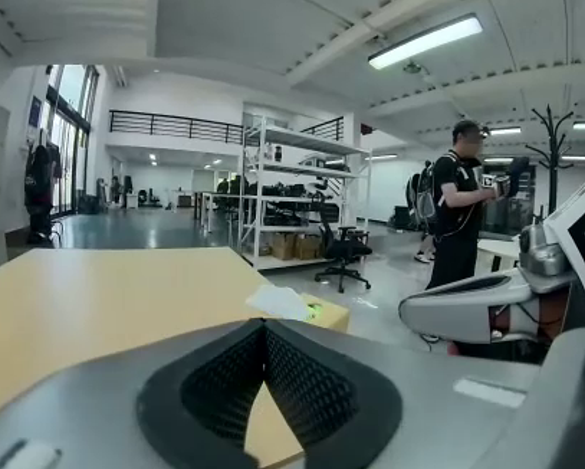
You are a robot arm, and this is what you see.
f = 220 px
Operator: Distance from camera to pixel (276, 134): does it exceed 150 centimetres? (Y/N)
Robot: Y
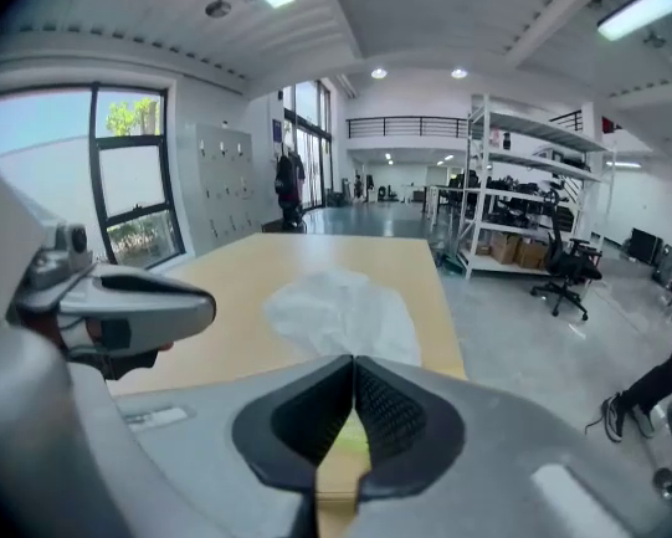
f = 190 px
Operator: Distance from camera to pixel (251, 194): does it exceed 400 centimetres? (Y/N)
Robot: N
